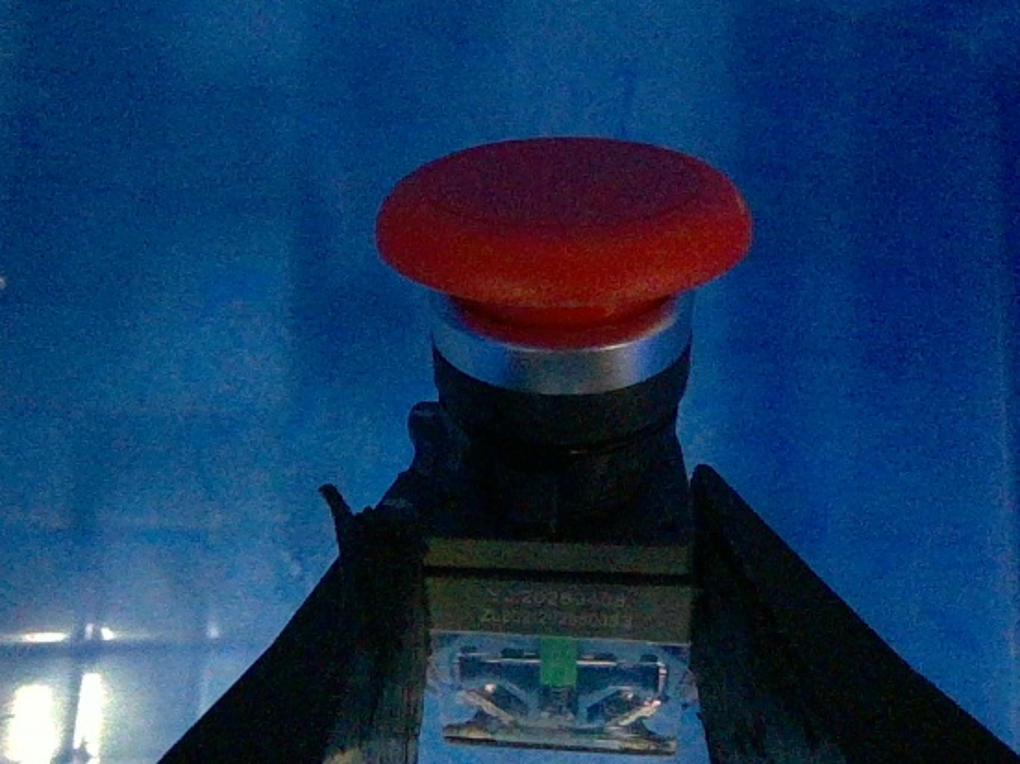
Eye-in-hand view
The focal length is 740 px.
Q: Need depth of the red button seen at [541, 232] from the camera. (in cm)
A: 7.0 centimetres
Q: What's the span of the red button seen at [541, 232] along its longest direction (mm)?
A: 39 millimetres
